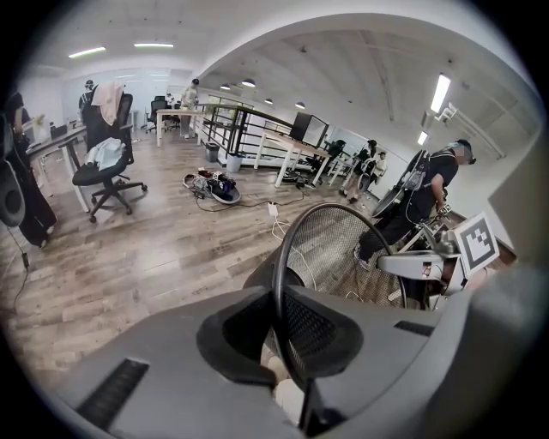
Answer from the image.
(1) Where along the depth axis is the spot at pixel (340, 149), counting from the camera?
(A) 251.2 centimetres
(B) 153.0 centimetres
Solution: A
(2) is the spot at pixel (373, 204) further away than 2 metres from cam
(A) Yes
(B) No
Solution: A
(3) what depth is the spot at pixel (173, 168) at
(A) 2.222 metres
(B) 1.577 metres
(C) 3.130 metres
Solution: B
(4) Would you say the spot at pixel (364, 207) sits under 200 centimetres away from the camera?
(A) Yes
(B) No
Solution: B
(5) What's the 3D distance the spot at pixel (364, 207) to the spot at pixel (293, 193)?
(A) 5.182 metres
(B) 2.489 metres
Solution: B
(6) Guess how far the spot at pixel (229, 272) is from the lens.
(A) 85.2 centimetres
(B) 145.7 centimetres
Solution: A
